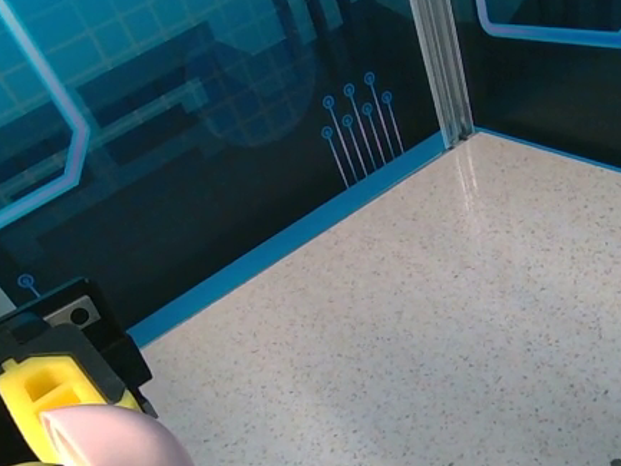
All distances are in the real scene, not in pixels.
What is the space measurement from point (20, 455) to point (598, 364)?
1.487 ft

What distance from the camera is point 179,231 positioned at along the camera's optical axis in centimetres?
78.1

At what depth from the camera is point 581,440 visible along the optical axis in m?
0.42

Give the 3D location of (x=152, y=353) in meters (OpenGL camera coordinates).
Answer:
(-0.198, -0.152, -0.702)

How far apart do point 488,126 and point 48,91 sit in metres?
0.62

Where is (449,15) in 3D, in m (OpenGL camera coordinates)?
(0.202, 0.315, -0.835)

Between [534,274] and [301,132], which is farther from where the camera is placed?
[301,132]

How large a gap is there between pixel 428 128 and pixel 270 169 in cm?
28.4

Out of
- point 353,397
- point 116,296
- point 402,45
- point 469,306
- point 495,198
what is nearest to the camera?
point 353,397

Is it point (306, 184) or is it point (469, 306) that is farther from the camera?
point (306, 184)

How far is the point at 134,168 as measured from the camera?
72.5 cm

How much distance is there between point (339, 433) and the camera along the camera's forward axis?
1.658 ft

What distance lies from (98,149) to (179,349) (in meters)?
0.26

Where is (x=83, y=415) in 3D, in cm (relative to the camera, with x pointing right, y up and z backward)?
(-4.4, -3.5, -10.7)

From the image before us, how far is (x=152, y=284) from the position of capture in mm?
786

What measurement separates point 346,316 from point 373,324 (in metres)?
0.04

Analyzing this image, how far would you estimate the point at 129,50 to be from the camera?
0.68 metres

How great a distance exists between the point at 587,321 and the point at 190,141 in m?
0.52

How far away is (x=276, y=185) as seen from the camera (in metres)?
0.83

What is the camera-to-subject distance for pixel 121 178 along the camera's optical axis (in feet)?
2.36

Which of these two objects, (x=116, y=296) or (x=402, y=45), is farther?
(x=402, y=45)

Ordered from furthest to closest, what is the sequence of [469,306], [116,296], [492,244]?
1. [116,296]
2. [492,244]
3. [469,306]

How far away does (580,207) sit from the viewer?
646mm
